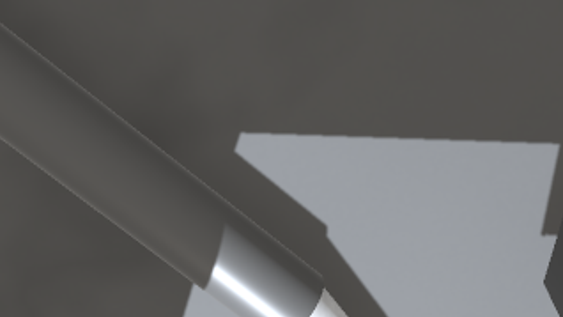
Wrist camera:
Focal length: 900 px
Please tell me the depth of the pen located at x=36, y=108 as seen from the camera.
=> That's 9.4 cm.
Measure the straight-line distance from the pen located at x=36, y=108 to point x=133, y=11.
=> About 1.6 cm.
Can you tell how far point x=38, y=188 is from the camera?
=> The depth is 10.8 cm.
